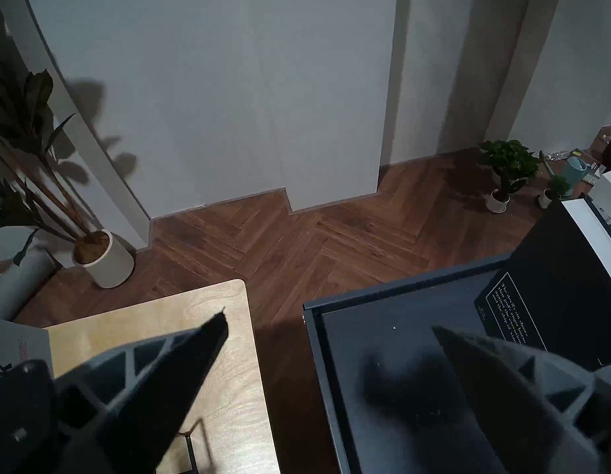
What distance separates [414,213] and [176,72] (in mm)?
1298

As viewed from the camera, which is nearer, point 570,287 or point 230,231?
point 570,287

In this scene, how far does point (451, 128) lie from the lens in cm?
179.6

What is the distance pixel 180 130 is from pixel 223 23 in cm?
51.8

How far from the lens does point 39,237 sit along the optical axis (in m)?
1.492

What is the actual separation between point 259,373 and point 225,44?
122.4 centimetres

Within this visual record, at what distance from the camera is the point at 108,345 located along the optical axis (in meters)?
0.606

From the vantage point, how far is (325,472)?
1036mm

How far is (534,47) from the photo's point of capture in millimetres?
1301

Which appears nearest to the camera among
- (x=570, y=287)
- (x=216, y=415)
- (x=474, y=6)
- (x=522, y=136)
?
(x=570, y=287)

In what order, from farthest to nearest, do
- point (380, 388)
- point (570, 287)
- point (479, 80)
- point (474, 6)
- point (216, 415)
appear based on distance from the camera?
point (479, 80), point (474, 6), point (216, 415), point (380, 388), point (570, 287)

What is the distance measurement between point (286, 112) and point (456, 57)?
905 mm

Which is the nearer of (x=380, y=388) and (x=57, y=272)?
(x=380, y=388)

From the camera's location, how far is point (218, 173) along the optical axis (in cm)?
171.2

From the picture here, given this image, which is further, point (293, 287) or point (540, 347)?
point (293, 287)

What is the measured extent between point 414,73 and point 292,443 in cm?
169.0

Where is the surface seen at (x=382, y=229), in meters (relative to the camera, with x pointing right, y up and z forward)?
(0.395, 0.036, 1.630)

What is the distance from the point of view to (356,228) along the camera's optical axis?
165.6 cm

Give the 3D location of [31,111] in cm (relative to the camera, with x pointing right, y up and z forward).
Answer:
(-95.7, 43.4, 99.2)

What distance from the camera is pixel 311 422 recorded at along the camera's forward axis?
1.141 metres

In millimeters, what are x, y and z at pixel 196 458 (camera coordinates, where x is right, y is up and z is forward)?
(-179, -353, 480)

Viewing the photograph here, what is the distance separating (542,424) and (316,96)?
1361mm

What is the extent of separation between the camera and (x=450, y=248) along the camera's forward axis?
1527 millimetres
